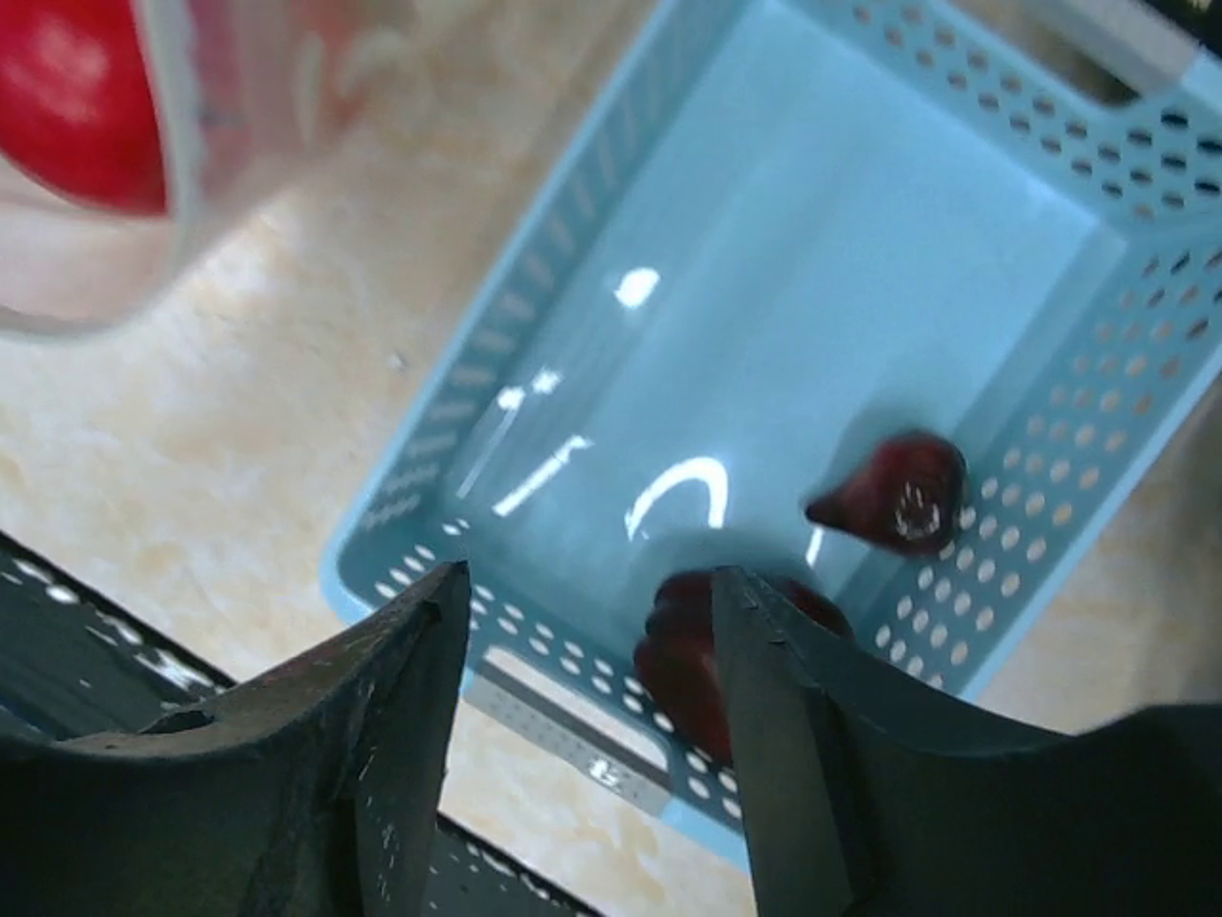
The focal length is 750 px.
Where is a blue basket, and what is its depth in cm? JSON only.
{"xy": [829, 224], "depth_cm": 30.9}
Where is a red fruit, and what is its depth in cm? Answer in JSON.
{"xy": [902, 501], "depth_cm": 28.1}
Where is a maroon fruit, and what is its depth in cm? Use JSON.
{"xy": [676, 660], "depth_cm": 27.9}
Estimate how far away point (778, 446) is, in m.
0.320
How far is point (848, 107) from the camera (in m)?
0.303
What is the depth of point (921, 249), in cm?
30.9
